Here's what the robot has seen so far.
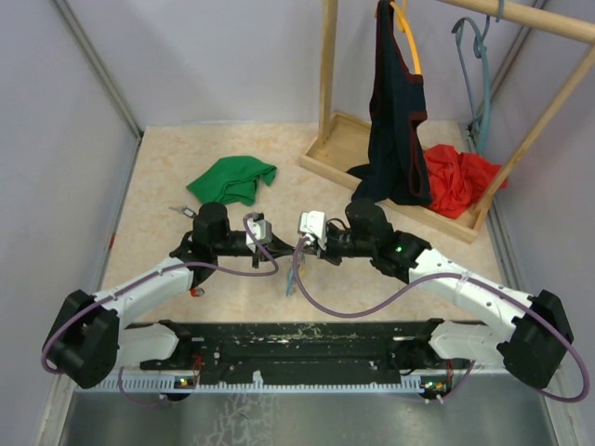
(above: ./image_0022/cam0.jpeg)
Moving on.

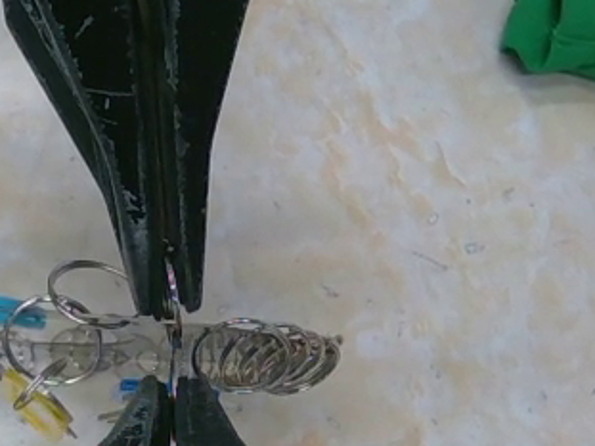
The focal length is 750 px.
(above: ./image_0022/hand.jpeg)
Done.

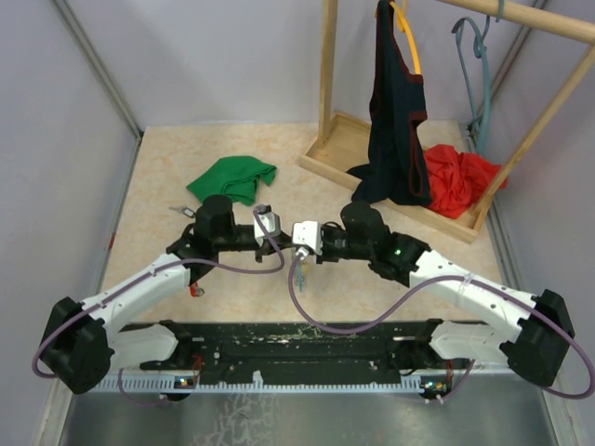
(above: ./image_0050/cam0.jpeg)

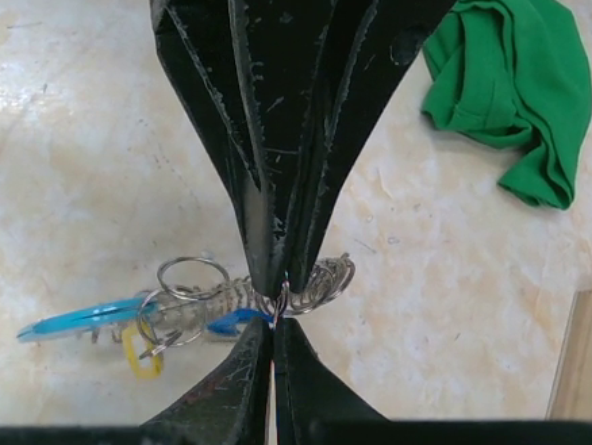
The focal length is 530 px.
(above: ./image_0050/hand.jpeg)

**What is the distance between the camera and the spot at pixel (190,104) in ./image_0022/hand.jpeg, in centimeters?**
13.3cm or so.

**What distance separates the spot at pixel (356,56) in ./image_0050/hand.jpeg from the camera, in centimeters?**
Estimated at 10.2cm.

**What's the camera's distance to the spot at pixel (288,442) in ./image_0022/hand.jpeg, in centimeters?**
Around 32.6cm.

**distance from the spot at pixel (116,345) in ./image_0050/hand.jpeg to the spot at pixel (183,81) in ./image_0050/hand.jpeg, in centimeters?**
Approximately 20.6cm.

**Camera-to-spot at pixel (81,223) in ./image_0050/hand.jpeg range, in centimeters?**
Close to 31.3cm.

